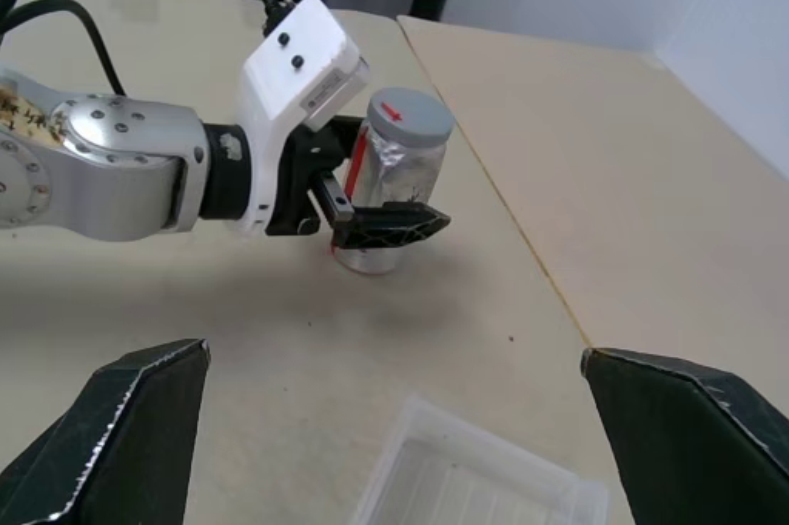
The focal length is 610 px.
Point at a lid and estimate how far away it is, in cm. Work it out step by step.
Location: (407, 116)
Opposite edges: (370, 103), (450, 132)
Apparent size = √((450 - 370)² + (132 - 103)²) = 85 px
Actual size ≈ 4.7 cm
Distance from the camera = focal length × actual size / apparent size = 610 × 4.7 / 85 = 33.7 cm
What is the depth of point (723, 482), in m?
0.07
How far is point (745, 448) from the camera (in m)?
0.07
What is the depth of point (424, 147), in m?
0.34
